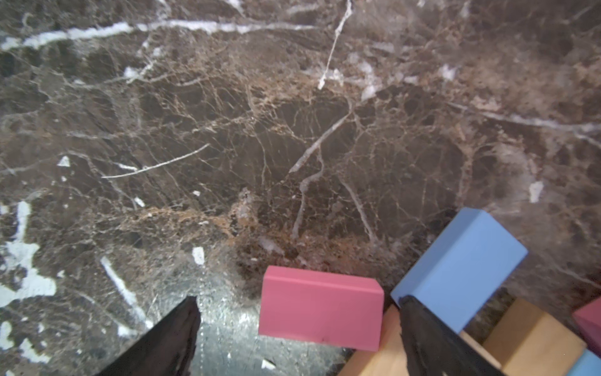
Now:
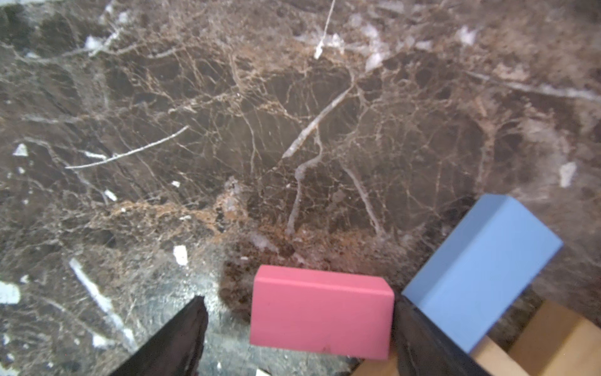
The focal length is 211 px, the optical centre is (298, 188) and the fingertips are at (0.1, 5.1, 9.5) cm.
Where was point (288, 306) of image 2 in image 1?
[292, 301]
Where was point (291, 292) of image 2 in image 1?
[296, 288]
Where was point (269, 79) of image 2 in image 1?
[279, 105]
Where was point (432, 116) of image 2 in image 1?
[418, 140]
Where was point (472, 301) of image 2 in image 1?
[451, 300]
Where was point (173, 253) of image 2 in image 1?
[192, 254]
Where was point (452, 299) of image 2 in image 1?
[434, 298]
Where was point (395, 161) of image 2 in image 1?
[387, 177]
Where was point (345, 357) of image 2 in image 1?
[341, 350]
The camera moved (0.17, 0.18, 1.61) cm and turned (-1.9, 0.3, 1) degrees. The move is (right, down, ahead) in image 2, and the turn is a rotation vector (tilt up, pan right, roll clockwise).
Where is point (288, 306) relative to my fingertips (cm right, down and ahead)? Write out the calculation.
In image 1: (292, 301)
Lens distortion: small
Corrected for the turn = (292, 301) rotated by (1.9, -0.3, -1) degrees = (293, 292)
Parallax in y = 292 - 306 = -14 px
Pixels from centre = 292 - 188 = 104 px
Depth = (focal length * move down - pixels from centre * move ahead) / parallax = (211 * 0.18 - 104 * 1.61) / (-14) = (37.98 - 167.44) / (-14) = -129.46 / (-14) = 9.2 cm
Right of the camera ~ -0.4 cm
Down from the camera ~ 4.8 cm
Offset = (right, down, depth) - fingertips = (-0.4, 4.8, 9.2) - (0.1, 5.1, 9.5) = (-0.5, -0.3, -0.3) cm
Between the fingers? yes
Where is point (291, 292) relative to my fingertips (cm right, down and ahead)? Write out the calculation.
In image 1: (296, 288)
Lens distortion: small, but non-square pixels can throw off triangulation
Depth ~ 8.9 cm
Right of the camera ~ -0.3 cm
Down from the camera ~ 4.1 cm
Offset = (right, down, depth) - fingertips = (-0.3, 4.1, 8.9) - (0.1, 5.1, 9.5) = (-0.4, -1.0, -0.6) cm
Between the fingers? maybe
